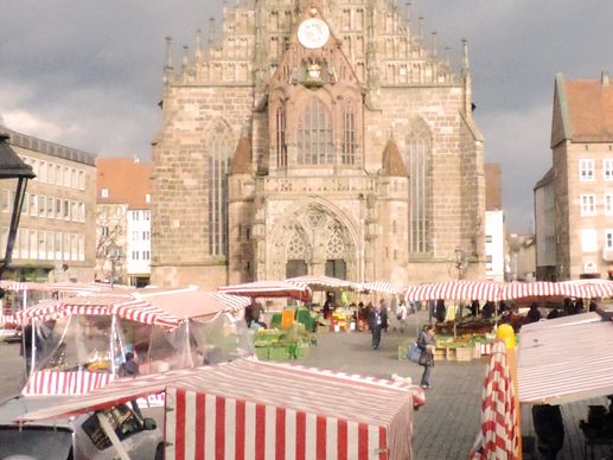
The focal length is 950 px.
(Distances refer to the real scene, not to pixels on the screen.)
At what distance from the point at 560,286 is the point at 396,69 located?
95.6ft

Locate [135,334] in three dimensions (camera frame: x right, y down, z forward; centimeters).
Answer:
(-383, 237, 2236)

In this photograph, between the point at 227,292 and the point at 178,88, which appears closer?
the point at 227,292

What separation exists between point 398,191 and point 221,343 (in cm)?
2630

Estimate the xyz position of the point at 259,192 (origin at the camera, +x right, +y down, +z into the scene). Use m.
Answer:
(-2.35, -1.95, 49.53)

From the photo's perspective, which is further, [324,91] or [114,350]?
[324,91]

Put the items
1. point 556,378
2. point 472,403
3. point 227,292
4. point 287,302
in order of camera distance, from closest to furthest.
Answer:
point 556,378 < point 472,403 < point 227,292 < point 287,302

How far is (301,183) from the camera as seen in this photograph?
1928 inches

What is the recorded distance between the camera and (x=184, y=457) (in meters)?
7.08

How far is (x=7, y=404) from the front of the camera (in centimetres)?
1041

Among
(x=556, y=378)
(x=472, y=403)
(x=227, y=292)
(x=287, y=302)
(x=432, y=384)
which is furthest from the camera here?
(x=287, y=302)

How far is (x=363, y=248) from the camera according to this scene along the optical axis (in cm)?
4837

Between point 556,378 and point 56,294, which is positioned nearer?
point 556,378

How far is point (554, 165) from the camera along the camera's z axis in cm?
6313

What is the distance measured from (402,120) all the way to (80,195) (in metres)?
25.1

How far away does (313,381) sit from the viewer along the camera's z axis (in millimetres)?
8572

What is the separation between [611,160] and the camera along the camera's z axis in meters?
56.1

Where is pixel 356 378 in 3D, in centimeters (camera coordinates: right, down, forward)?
(49, 140, 906)

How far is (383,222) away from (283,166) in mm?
5927

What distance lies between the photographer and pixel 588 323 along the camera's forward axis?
13.6 metres

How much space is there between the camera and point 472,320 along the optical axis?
3015 centimetres

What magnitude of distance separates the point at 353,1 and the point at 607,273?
21.6 meters

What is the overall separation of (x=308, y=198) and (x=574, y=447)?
34.6 m
